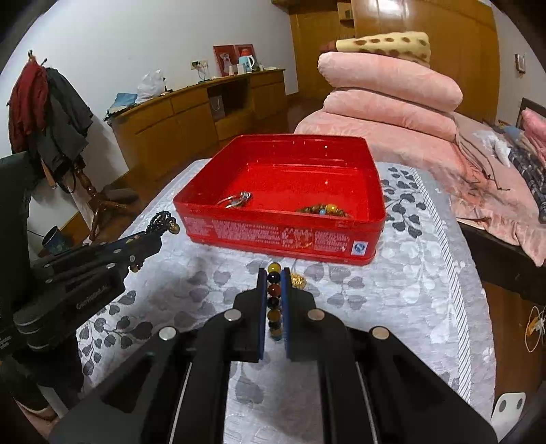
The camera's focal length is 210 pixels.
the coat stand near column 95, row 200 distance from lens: 110 cm
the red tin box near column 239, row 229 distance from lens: 23 cm
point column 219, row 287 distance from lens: 22 cm
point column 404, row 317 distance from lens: 16 cm
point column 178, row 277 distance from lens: 24 cm
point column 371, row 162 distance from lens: 27 cm
